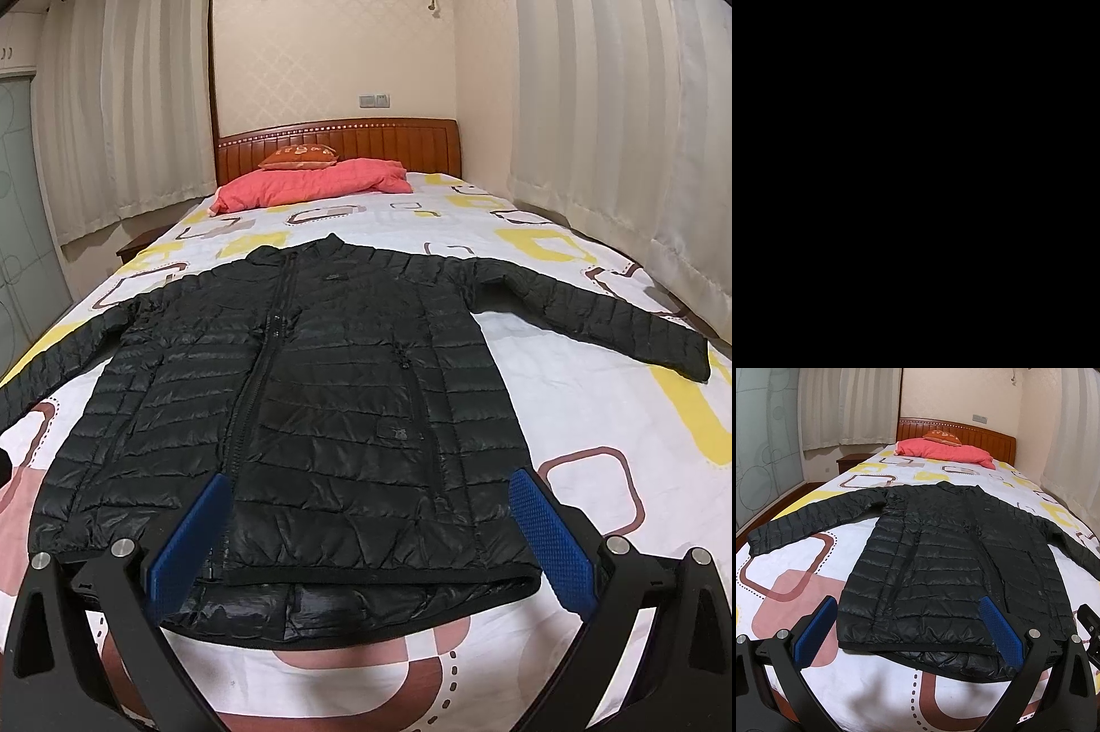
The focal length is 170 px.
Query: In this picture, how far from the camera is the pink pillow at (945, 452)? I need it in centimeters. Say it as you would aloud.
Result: One hundred thirty-one centimetres.
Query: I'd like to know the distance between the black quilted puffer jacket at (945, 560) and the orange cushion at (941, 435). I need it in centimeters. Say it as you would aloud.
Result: One hundred forty-seven centimetres.
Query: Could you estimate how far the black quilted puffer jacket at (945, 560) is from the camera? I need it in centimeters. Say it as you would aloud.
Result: Thirty-four centimetres.
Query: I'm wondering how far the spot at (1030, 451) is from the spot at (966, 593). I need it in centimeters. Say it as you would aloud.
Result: One hundred seventy-four centimetres.
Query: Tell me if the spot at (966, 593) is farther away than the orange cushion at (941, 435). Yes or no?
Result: No.
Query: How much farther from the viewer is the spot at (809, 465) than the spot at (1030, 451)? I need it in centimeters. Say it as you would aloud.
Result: Seventy centimetres.
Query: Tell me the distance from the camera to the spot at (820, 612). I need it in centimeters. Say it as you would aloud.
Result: Eight centimetres.
